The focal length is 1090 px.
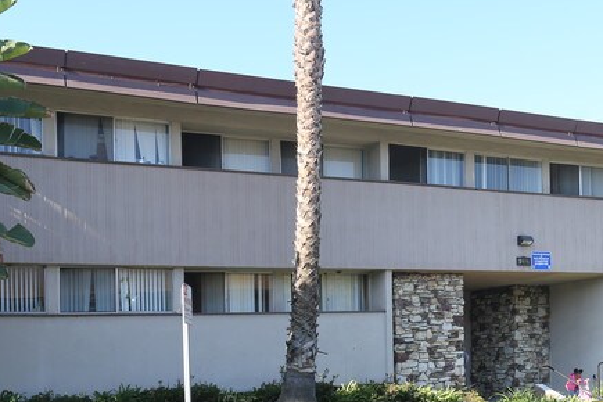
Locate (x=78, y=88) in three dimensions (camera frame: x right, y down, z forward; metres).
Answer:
(-3.86, -1.95, 19.65)

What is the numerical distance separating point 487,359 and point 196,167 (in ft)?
38.4

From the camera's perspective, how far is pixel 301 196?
18076 mm

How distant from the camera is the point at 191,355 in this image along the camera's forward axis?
21.0 meters

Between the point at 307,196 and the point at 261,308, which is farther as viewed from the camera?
the point at 261,308

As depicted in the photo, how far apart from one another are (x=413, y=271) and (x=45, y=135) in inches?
330

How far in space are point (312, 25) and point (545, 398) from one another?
346 inches

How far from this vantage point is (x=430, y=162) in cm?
2455

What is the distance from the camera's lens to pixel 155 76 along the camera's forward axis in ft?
66.8

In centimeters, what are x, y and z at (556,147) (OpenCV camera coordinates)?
(607, -128, 2557)

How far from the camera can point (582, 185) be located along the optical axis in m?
27.0

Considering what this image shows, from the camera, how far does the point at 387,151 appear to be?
78.4ft

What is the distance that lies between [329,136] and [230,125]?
234 centimetres

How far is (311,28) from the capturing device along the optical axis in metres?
18.4

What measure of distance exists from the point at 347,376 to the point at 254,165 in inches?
188

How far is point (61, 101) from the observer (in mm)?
20310

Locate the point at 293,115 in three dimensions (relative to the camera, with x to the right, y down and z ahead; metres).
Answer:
(-0.14, -1.66, 21.56)

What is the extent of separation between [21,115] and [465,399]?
1107cm

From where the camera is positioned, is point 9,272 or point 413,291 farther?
point 413,291

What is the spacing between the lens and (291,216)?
2222 cm
